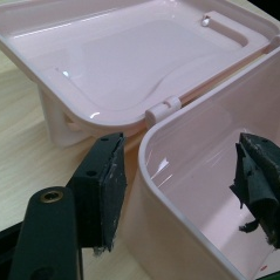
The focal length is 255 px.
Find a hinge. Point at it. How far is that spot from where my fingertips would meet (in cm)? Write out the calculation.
Where the fingertips would meet: pixel (182, 157), depth: about 11.4 cm
Hinge: pixel (164, 108), depth: about 13.4 cm
Ahead = object depth - fingertip depth = 13.4 - 11.4 = 2.0 cm
Right of the fingertips: about -0.7 cm
Down from the fingertips: about -2.4 cm
Total distance = sqrt(ahead^2 + right^2 + down^2) = sqrt(2.0^2 + (-0.7)^2 + (-2.4)^2) = 3.2 cm
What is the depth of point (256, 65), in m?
0.18
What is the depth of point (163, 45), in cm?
23.4
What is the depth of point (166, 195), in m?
0.25
